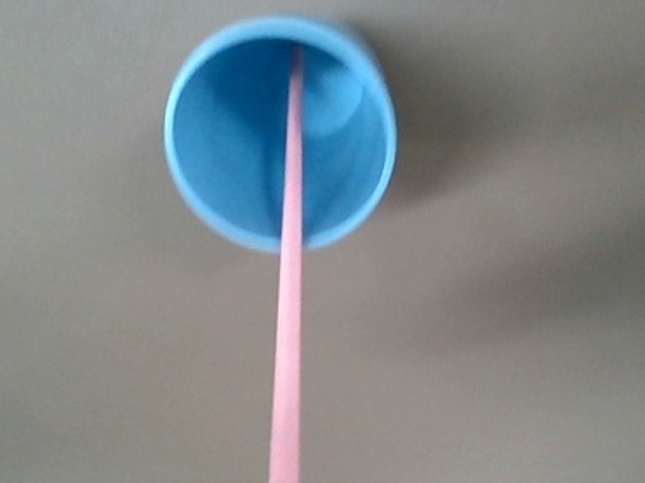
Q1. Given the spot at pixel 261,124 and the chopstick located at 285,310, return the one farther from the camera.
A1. spot at pixel 261,124

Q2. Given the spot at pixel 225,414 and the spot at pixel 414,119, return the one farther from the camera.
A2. spot at pixel 225,414

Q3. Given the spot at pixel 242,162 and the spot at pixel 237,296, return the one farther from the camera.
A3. spot at pixel 237,296

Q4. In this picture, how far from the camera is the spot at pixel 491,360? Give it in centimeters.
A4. 36.0

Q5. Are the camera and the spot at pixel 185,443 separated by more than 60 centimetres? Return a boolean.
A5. false

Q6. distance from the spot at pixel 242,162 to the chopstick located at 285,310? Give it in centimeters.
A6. 9.5

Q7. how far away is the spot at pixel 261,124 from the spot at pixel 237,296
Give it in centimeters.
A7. 10.7

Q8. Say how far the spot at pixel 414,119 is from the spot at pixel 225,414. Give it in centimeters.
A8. 20.5

